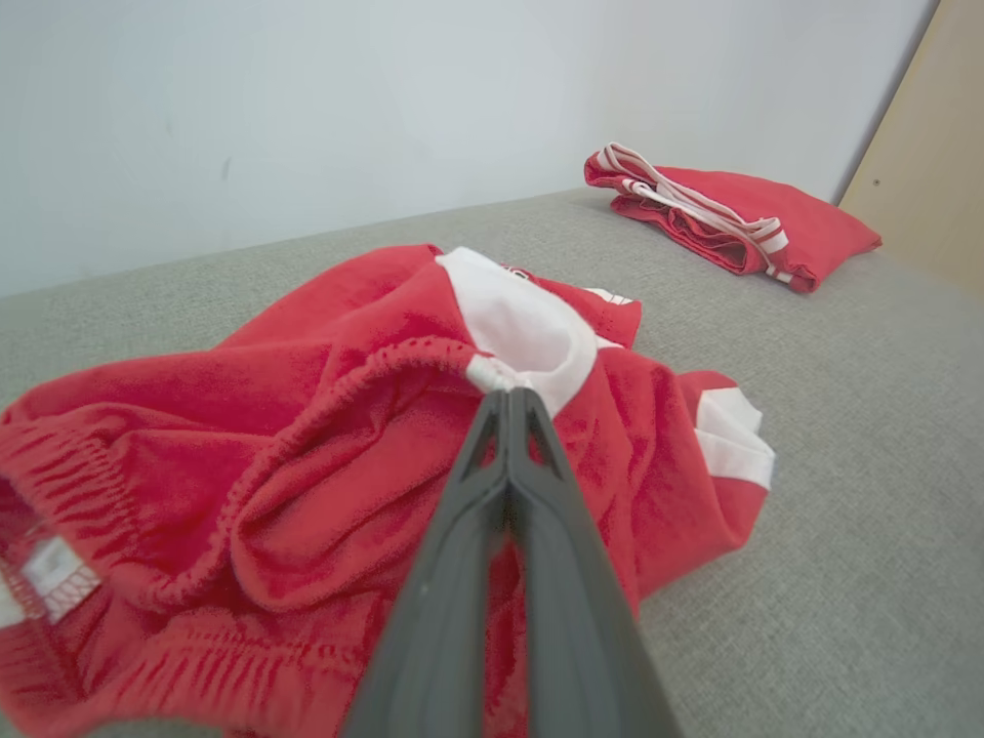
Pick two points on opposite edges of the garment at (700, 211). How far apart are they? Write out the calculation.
Real size ≈ 21.0 cm
Edge pixels: (585, 178), (852, 255)
Apparent size = sqrt((852 - 585)^2 + (255 - 178)^2) = 278 px
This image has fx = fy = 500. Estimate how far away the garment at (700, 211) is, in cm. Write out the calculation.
Depth = focal length * real size / apparent size = 500 * 21.0 / 278 = 37.8 cm
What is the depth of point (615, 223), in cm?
38.1
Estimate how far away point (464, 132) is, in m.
0.517
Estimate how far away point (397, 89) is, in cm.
45.3
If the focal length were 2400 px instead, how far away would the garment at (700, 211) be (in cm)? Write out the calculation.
Depth = focal length * real size / apparent size = 2400 * 21.0 / 278 = 181.3 cm
